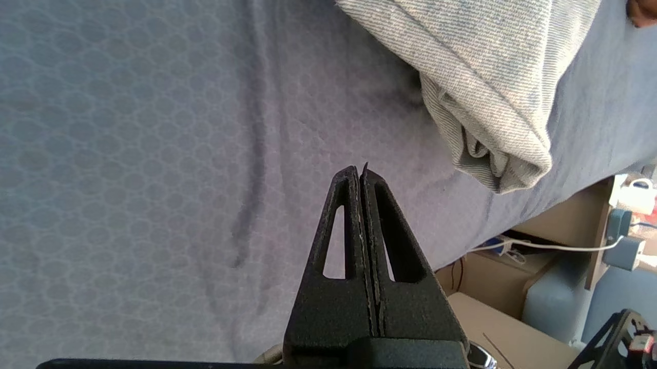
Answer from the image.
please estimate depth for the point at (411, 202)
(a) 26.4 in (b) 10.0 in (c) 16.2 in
(b)

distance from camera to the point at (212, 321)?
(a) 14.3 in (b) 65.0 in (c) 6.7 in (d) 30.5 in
(c)

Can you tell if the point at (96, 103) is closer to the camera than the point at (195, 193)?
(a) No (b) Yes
(b)

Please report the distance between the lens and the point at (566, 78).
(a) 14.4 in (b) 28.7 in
(a)

